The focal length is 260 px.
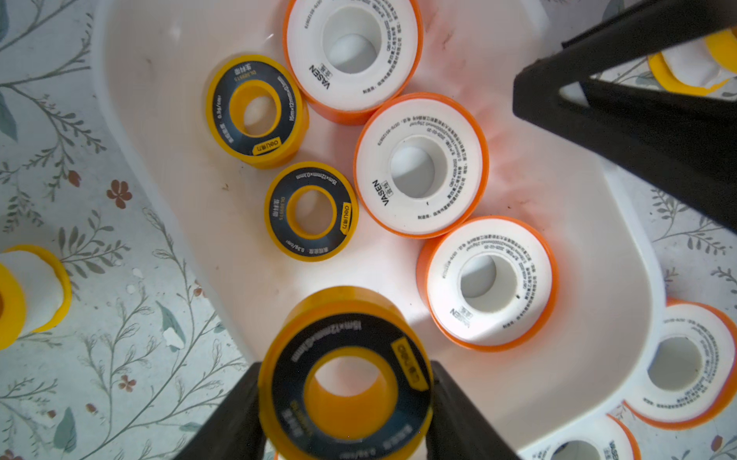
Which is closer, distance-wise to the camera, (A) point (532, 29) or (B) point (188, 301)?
(A) point (532, 29)

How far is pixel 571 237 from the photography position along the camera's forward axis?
0.14 m

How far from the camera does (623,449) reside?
0.17 m

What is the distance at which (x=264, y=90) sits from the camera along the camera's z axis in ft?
0.49

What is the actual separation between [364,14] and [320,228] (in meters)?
0.11

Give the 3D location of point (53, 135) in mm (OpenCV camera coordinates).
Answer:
(-209, -59, 159)

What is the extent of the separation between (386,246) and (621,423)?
0.601 ft

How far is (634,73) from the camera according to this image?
165 mm

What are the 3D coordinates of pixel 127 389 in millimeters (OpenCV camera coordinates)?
(-174, 108, 178)

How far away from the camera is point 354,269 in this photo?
0.552ft

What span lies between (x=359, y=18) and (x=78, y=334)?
10.63 inches

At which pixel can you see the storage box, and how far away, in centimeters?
(582, 258), 13.5 centimeters

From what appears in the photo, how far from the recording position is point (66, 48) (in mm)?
154

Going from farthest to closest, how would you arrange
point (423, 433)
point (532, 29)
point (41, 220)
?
point (41, 220)
point (532, 29)
point (423, 433)

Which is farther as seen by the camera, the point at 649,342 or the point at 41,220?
the point at 41,220

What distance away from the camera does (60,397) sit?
6.90 inches

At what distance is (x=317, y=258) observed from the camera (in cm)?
15.4

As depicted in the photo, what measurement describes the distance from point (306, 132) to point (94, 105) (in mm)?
142
